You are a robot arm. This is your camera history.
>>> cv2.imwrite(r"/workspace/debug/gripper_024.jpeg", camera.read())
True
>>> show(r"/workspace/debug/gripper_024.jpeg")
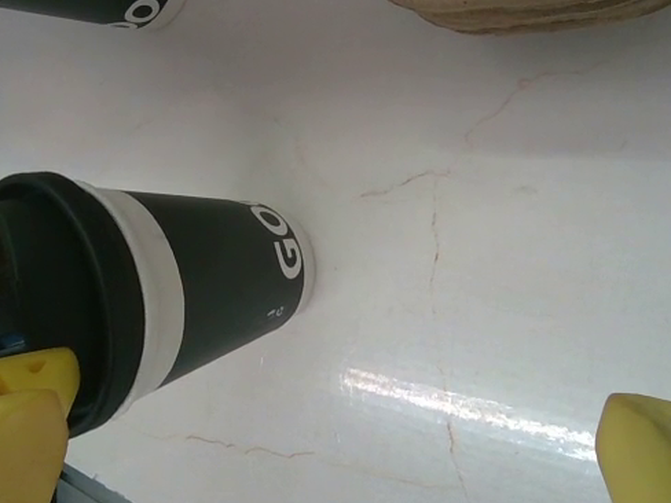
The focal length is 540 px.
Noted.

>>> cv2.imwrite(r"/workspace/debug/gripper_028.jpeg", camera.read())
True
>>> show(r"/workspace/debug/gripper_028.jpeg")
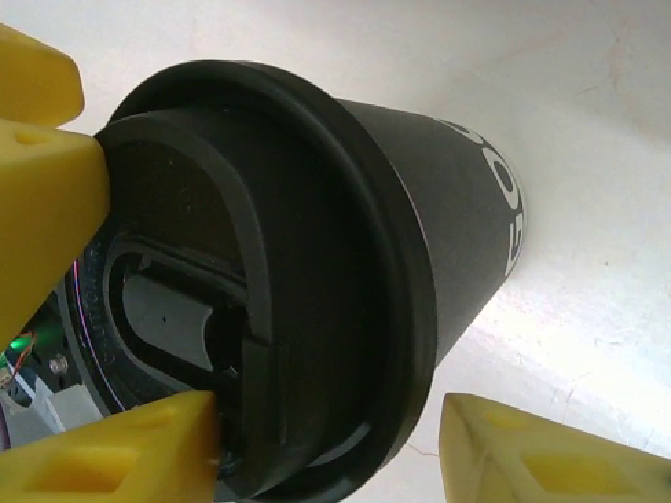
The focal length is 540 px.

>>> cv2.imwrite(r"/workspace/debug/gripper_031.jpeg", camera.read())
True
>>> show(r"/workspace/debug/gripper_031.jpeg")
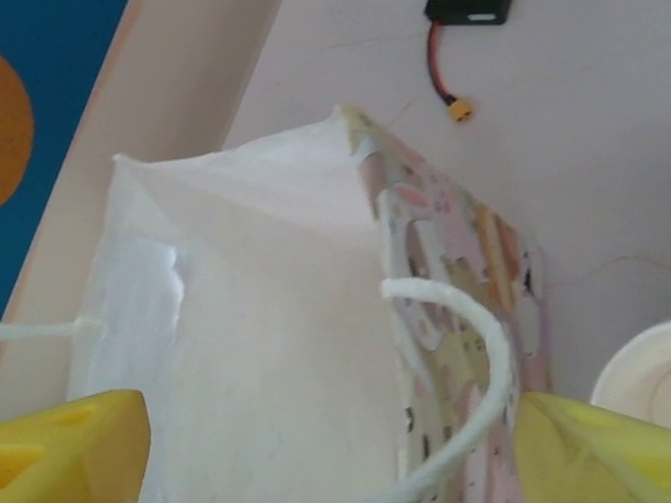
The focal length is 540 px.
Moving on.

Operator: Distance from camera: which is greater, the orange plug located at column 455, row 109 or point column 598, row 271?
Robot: The orange plug located at column 455, row 109
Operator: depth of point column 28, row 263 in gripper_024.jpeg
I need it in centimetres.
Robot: 14.8 cm
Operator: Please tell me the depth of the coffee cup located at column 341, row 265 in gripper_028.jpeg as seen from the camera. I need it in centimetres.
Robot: 8.0 cm
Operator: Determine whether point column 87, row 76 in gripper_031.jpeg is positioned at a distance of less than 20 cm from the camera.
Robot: Nope
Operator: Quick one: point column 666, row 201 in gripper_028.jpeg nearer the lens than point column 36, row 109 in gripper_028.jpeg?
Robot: Nope
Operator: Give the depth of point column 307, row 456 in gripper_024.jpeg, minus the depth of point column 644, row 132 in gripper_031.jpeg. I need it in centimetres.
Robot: -8.0 cm
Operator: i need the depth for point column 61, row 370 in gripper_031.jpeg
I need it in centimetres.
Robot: 58.4 cm
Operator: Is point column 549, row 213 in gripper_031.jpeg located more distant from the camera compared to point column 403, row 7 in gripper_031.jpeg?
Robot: Nope
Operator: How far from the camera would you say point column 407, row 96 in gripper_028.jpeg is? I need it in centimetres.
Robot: 19.0 cm
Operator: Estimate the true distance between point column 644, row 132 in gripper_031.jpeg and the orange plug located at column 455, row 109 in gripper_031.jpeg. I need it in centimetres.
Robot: 13.4 cm
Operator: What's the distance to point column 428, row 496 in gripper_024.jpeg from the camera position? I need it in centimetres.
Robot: 24.2 cm
